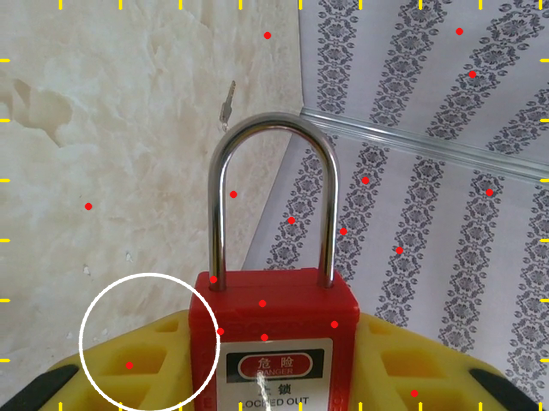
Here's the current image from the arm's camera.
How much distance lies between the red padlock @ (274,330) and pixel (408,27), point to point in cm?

63.2 cm

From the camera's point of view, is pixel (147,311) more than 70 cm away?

no

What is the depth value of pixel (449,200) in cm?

78.9 cm

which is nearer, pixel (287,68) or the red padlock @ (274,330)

the red padlock @ (274,330)

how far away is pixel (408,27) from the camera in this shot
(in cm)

56.1 cm

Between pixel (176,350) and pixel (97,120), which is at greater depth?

pixel (97,120)

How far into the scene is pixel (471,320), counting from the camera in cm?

70.8 cm

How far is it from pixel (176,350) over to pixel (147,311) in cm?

34.4 cm

